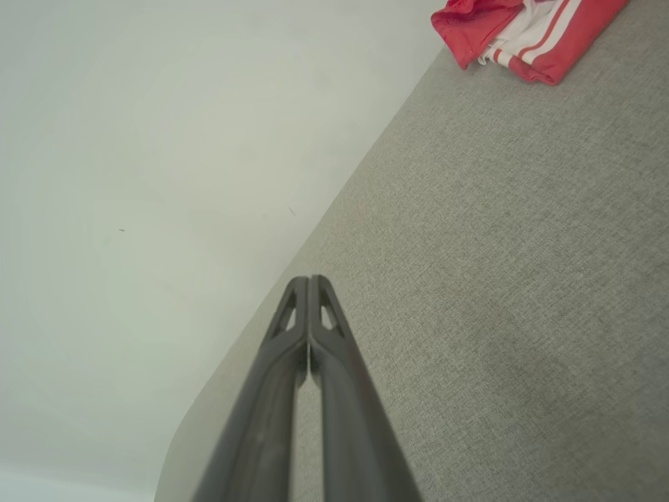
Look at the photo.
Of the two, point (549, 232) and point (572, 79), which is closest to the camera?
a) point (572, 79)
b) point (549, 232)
b)

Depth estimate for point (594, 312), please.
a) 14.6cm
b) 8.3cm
a)

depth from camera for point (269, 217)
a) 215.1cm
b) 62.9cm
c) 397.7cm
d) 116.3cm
b)

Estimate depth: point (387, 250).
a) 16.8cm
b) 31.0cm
b)

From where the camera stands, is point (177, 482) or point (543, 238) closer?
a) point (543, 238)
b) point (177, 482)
a)

